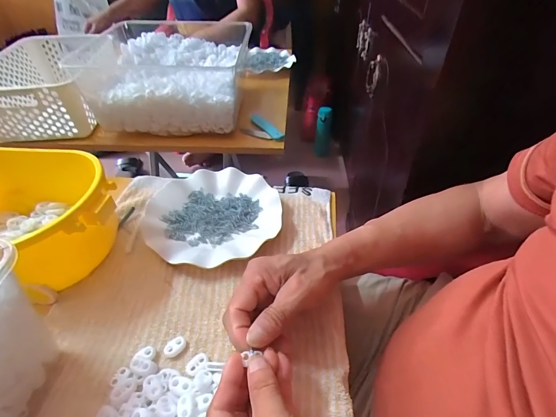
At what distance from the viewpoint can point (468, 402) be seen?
218 millimetres

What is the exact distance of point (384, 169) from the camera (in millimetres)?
1168

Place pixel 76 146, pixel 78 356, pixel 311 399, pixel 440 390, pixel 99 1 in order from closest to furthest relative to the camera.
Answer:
pixel 440 390 → pixel 311 399 → pixel 78 356 → pixel 76 146 → pixel 99 1

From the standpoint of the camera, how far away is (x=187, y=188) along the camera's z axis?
1.597 feet

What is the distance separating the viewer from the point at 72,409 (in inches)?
11.45

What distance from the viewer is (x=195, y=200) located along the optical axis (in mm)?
477

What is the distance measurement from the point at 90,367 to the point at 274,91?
2.296 ft

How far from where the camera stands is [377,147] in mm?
1151

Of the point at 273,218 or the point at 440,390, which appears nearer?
the point at 440,390

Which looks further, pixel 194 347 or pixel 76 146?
pixel 76 146

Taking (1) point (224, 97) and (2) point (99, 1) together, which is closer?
(1) point (224, 97)

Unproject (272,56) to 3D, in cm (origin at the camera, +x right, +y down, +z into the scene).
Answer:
(-1.4, -44.3, 94.0)

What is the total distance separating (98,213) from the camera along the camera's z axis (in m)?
0.34

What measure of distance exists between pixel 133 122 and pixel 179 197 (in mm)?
229

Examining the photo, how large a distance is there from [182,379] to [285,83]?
0.74 metres

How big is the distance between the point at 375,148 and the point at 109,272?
982 mm

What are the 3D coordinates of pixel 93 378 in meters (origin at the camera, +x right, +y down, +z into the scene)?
(-0.176, 0.162, 0.310)

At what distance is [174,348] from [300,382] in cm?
12.7

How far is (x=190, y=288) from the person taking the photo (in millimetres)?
377

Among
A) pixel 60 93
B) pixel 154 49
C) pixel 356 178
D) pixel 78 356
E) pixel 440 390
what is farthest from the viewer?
pixel 356 178

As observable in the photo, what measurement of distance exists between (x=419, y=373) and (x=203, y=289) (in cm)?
23.6

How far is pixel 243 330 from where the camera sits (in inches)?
10.98

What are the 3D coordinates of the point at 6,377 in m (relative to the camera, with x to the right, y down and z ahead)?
(-0.207, 0.129, 0.248)
